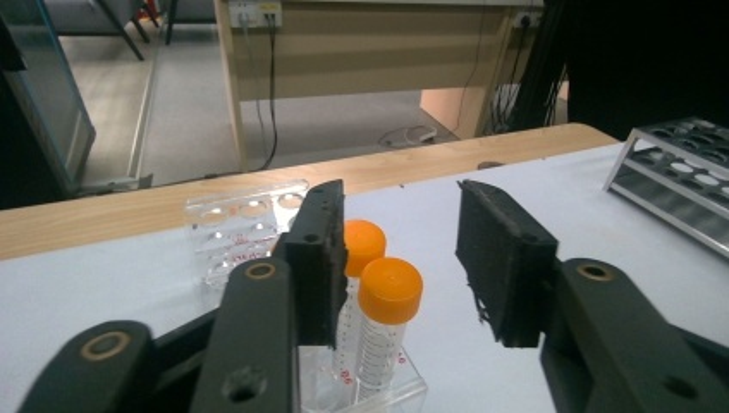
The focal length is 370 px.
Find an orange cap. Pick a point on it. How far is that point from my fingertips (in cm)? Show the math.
Where the fingertips would meet: at (397, 213), depth ≈ 11.2 cm
Orange cap: at (391, 283), depth ≈ 11.7 cm
Ahead = object depth - fingertip depth = 11.7 - 11.2 = 0.5 cm
Right of the fingertips ≈ -0.1 cm
Down from the fingertips ≈ 2.2 cm
Distance = sqrt(ahead^2 + right^2 + down^2) = sqrt(0.5^2 + (-0.1)^2 + 2.2^2) = 2.3 cm
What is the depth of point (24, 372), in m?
0.209
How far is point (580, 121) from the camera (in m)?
1.344
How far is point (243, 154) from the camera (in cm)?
157.7
